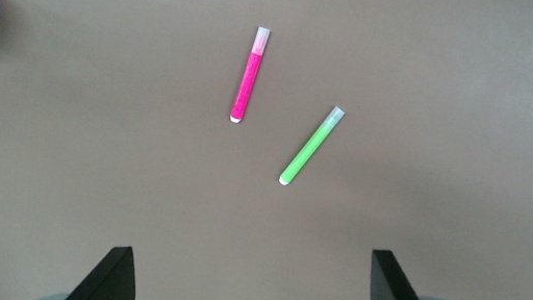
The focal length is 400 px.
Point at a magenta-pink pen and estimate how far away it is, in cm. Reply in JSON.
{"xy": [248, 75], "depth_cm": 54.2}
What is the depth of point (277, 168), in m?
0.570
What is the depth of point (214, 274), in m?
0.604
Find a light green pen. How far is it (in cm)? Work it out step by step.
Position in the image: (311, 145)
Opposite edges: (281, 183), (340, 109)
Size in the image = sqrt((340 - 281)^2 + (183 - 109)^2) = 95 px
Real size: about 13.2 cm
Depth = focal length * real size / size in the image = 400 * 13.2 / 95 = 55.6 cm
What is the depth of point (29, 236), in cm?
60.4
